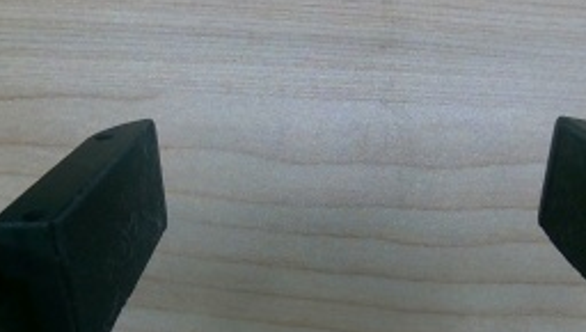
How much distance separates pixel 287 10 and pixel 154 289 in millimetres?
88

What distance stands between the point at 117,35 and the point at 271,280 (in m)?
0.084

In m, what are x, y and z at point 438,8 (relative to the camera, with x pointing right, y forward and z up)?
(0.045, 0.150, 0.049)

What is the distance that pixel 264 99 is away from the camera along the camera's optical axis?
14.3 cm

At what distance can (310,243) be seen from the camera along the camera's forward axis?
0.133 m

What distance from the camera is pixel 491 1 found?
0.493 ft

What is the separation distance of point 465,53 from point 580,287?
73 mm

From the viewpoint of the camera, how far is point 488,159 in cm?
13.8

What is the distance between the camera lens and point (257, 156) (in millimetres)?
138

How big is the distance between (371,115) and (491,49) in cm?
4.3

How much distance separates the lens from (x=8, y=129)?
14.1cm

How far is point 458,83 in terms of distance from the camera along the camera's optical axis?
0.144 m

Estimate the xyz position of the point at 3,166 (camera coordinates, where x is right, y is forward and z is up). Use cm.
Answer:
(-7.8, 13.8, 0.0)

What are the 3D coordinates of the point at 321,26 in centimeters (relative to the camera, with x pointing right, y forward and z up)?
(0.9, 14.8, 4.2)

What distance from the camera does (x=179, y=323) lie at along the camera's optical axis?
0.128m

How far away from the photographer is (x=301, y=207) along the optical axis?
135 millimetres

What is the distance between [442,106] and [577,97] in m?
0.041

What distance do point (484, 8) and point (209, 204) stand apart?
102 millimetres
